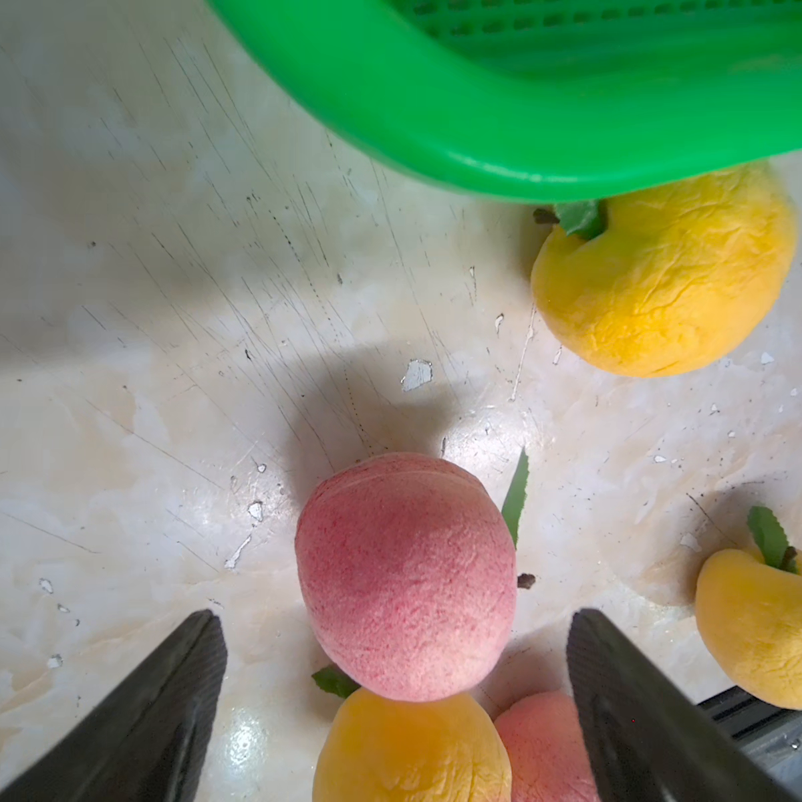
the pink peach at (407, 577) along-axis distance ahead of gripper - 26 millimetres
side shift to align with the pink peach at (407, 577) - 5 millimetres to the right
